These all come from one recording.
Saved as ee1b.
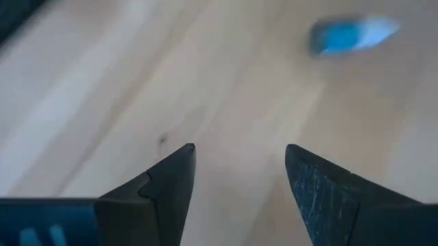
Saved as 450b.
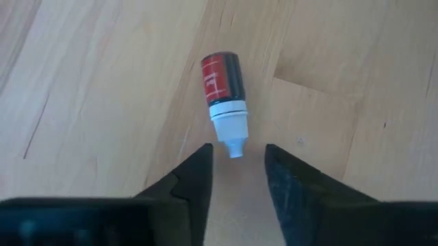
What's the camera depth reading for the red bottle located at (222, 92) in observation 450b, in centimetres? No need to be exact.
About 10 centimetres
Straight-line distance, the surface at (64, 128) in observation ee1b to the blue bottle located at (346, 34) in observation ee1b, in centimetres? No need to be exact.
About 17 centimetres
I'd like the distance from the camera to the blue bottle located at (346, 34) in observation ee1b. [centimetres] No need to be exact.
About 13 centimetres
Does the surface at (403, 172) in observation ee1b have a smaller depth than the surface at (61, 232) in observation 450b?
No
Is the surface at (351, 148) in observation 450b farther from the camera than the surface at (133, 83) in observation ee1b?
No
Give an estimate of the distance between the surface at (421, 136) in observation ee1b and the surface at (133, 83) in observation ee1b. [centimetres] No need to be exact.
About 17 centimetres
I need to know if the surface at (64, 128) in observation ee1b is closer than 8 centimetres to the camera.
No
